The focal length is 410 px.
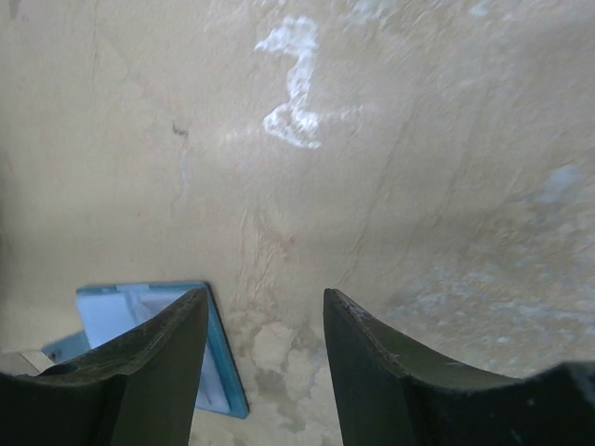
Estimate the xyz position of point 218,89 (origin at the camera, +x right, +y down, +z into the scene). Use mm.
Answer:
(-42, -71, 214)

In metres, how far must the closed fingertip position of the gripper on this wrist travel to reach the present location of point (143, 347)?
0.068

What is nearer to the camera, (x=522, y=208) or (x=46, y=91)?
(x=522, y=208)

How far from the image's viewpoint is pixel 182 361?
0.100 metres

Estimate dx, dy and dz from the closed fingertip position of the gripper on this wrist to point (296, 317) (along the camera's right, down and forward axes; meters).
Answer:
(0.011, 0.027, 0.087)

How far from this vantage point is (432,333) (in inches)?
7.68

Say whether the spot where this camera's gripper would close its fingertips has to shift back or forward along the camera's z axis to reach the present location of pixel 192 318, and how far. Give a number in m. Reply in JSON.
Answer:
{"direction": "back", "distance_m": 0.035}

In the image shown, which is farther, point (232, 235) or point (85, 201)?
point (85, 201)

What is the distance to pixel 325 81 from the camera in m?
0.185

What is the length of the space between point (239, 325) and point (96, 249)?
5.78 inches

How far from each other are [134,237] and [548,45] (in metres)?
0.261

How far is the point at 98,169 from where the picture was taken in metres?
0.287

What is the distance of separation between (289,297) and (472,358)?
0.318 ft

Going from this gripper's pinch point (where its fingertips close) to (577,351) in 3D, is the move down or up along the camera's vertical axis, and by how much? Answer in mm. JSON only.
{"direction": "down", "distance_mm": 23}

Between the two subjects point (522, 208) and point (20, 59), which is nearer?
point (522, 208)

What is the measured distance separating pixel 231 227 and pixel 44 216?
0.217 metres

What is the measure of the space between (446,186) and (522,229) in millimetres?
33

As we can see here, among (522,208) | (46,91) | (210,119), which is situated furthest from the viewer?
(46,91)

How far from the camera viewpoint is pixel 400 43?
0.165 meters

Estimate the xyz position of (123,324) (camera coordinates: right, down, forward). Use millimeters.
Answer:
(-139, 81, 311)

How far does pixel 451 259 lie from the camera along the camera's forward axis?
0.593 feet

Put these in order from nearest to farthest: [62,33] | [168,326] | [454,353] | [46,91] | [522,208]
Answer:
[168,326] → [522,208] → [454,353] → [62,33] → [46,91]

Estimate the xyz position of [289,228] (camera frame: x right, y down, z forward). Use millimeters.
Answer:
(-5, 3, 218)

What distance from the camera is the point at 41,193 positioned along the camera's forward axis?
33.6 cm

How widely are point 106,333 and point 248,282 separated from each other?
0.164 meters

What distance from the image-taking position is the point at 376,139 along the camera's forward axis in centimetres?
18.1

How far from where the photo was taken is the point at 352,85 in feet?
0.588
